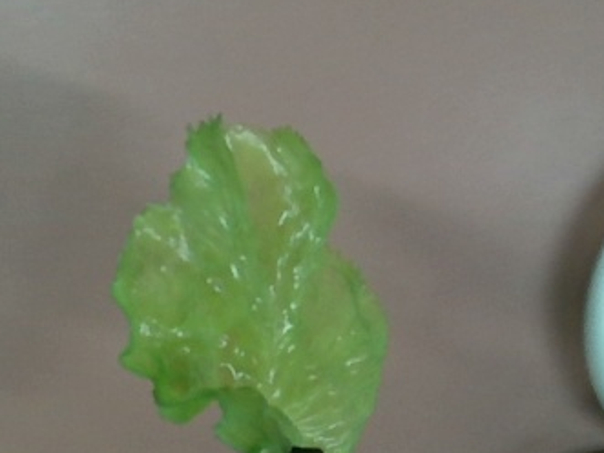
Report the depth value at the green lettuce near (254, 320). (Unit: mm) 170 millimetres
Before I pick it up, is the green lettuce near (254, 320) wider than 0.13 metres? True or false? false
